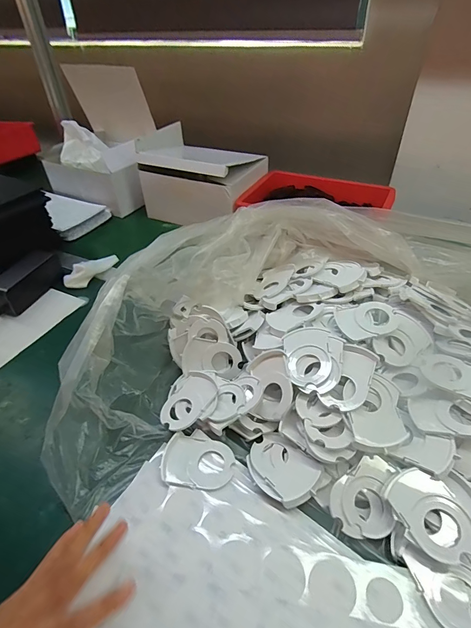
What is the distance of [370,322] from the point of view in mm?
449

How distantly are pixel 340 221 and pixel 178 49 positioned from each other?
1.729 m

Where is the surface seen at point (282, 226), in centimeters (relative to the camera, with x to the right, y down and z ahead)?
(7.3, -13.7, 54.2)

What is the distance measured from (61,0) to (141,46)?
1.446 ft

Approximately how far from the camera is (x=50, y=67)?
1.035 meters

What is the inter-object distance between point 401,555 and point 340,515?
0.195 feet

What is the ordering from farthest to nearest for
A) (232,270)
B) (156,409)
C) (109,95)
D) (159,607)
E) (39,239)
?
(109,95), (39,239), (232,270), (156,409), (159,607)

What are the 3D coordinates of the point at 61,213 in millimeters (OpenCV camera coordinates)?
(-381, -220, 764)

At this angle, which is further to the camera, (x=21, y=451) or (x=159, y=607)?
(x=21, y=451)

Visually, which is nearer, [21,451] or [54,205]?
[21,451]

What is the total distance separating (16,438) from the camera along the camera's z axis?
43.1 cm

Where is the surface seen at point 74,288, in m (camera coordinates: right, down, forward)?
(-0.307, -0.049, 0.663)

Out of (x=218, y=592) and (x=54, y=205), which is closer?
(x=218, y=592)

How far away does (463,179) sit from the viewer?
3.285ft

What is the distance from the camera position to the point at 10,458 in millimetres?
412

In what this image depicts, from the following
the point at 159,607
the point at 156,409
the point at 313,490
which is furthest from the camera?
the point at 156,409

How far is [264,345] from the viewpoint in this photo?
469mm

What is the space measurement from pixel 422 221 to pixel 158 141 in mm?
648

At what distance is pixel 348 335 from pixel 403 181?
85.2cm

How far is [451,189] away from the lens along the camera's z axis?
3.369 ft

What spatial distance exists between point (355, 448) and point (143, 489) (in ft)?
0.746

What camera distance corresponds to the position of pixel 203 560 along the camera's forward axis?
0.320 m

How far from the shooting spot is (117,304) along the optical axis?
0.426 meters
